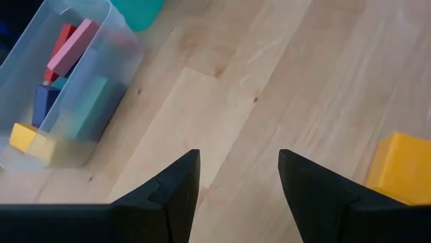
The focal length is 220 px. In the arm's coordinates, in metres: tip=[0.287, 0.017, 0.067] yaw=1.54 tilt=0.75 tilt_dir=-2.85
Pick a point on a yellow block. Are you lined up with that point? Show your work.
Yellow block: at (397, 168)
Going straight down, the gripper lands at: (256, 178)
Gap right in the picture ≈ 0.088 m
Gap up in the picture ≈ 0.000 m
Picture right, in the arm's axes = (cos(yaw), sin(yaw)) = (cos(1.54), sin(1.54)) = (0.031, 1.000)
Picture up, in the arm's axes = (-sin(yaw), cos(yaw)) = (-1.000, 0.031)
Move = gap right × picture right + gap up × picture up = 0.088 × (0.031, 1.000) + 0.000 × (-1.000, 0.031) = (0.003, 0.088) m
New position = tip + move = (0.287, 0.017) + (0.003, 0.088) = (0.290, 0.105) m
Length of the move = √(0.003² + 0.088²) = 0.088 m
Lined up (within 0.02 m)? 0.088 ≥ 0.02, so no
